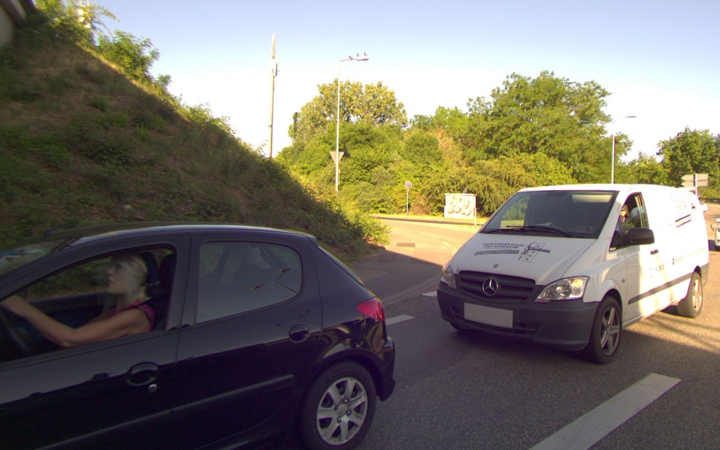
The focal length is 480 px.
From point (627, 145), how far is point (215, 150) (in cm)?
4367

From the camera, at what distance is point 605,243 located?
191 inches

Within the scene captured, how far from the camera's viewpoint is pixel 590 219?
250 inches

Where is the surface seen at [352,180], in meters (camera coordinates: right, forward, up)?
(-0.73, 49.10, 4.40)

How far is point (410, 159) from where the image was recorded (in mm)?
48522

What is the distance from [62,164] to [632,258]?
9.64 metres

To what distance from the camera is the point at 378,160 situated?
49.4 metres

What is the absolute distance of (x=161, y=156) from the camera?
36.4ft

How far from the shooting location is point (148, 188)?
9860mm

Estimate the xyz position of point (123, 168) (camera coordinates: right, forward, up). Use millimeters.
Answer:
(-4615, 9579, 1068)

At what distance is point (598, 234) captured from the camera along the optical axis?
16.2 feet

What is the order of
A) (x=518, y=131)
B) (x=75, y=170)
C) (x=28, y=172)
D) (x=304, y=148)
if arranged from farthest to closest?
(x=304, y=148)
(x=518, y=131)
(x=75, y=170)
(x=28, y=172)

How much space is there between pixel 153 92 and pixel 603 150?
43.5m

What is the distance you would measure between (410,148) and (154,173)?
41015 millimetres

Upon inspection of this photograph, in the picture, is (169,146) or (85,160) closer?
(85,160)

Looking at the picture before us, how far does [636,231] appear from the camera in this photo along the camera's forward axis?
5060mm

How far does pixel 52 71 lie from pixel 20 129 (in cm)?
404

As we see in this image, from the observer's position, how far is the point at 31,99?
11367mm

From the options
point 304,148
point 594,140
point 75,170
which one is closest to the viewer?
point 75,170

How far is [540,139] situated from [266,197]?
134 feet

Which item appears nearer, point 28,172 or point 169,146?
point 28,172

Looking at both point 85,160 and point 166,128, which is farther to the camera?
point 166,128

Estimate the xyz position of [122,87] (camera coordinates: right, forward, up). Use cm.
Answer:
(-655, 1341, 366)
